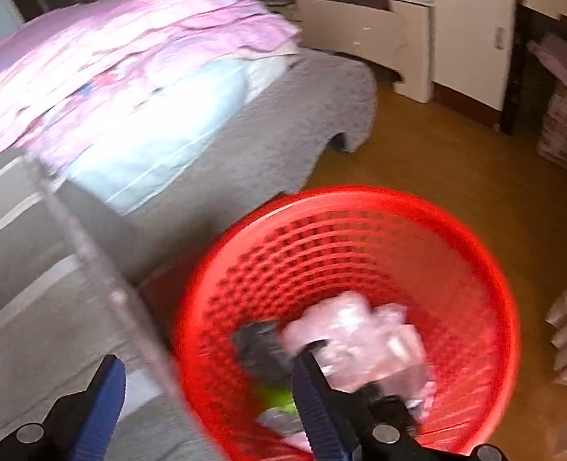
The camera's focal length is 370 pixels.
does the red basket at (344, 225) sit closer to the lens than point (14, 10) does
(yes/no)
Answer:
Yes
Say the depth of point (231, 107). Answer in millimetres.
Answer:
Approximately 815 millimetres.
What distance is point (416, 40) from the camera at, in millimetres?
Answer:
Depth: 1134 millimetres.
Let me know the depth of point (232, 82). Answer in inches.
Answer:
That's 31.1 inches.
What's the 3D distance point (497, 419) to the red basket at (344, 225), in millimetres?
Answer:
Around 178 millimetres, point to point.
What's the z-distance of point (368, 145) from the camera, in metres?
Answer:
Roughly 1.151 metres from the viewpoint.
